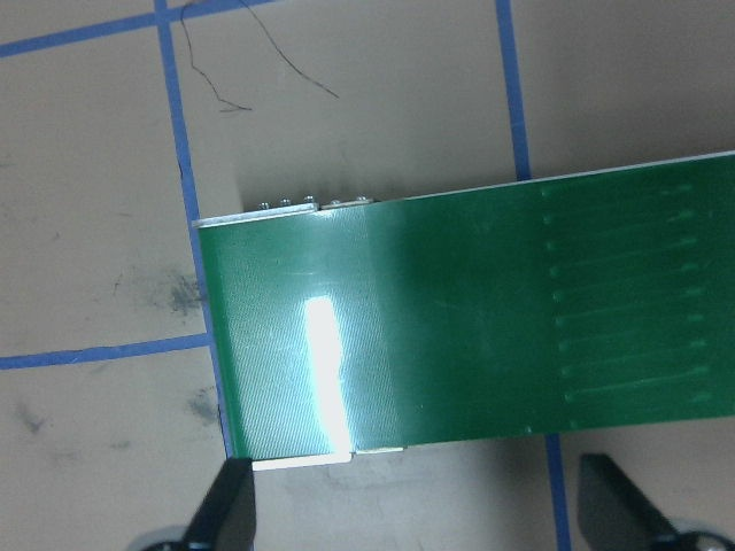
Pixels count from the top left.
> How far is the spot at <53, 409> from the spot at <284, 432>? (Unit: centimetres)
22.0
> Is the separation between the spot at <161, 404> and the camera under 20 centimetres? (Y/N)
N.
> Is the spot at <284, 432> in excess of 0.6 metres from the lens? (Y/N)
N.
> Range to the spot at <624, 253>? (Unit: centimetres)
30.4
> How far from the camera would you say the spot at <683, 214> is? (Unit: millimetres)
300
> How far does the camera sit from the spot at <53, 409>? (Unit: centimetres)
42.2
